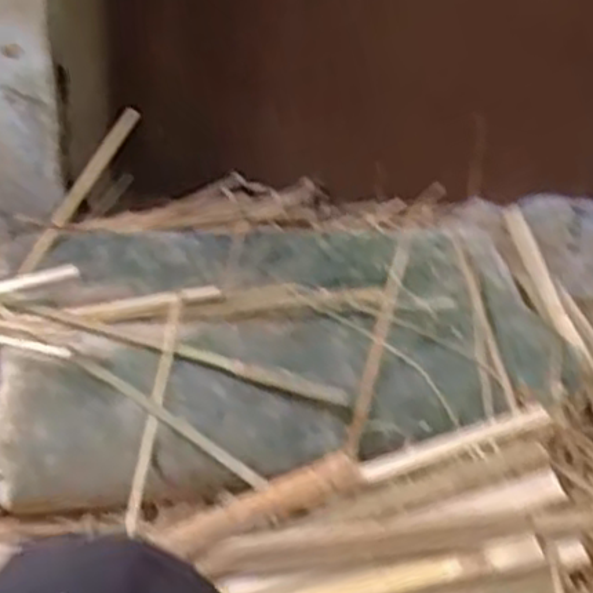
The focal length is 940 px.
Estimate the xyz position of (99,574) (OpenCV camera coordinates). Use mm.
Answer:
(-81, 113, 394)

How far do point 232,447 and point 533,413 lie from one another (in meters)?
0.277

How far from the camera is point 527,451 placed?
863 millimetres

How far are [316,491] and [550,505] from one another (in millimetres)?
199

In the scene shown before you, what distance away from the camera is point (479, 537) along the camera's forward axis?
0.796m

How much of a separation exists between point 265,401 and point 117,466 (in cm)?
14.7

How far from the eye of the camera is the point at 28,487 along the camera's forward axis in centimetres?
86.4

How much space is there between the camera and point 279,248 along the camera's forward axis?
1091 millimetres

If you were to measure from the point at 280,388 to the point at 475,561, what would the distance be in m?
0.233

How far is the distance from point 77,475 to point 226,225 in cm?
47.4

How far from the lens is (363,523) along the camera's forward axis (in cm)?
80.5

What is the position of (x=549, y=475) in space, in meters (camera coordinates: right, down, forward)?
(0.221, 0.154, 0.840)

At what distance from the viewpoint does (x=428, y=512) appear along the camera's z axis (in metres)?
0.815

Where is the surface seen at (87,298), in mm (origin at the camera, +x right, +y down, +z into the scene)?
(-221, 1, 987)

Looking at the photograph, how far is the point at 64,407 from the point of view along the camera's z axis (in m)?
0.872

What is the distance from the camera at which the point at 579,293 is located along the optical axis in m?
1.242

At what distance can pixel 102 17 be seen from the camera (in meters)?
1.143
